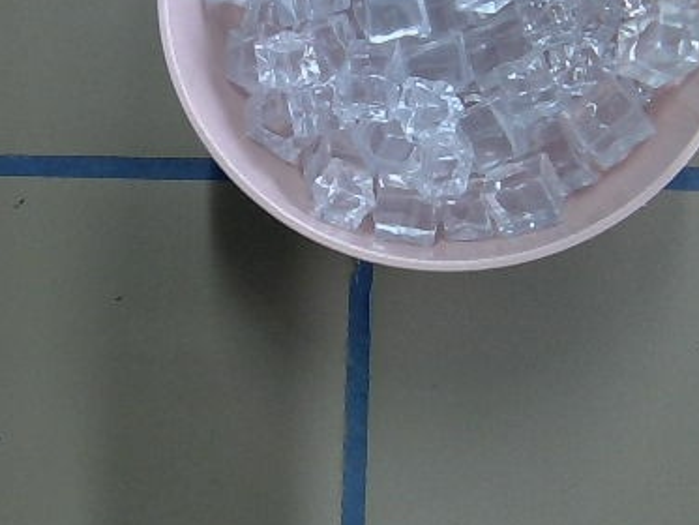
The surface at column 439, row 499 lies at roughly 38.5 cm from the camera.
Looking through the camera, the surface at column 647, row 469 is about 38.3 cm away.
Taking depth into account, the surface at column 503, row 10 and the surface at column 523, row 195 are 7.1 cm apart.
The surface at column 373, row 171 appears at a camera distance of 33.7 cm.
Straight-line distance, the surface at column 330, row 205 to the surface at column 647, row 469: 18.2 cm.
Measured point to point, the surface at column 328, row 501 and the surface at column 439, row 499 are 4.9 cm apart.
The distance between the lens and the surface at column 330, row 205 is 33.3 cm.
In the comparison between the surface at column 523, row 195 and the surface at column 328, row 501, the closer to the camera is the surface at column 523, row 195.
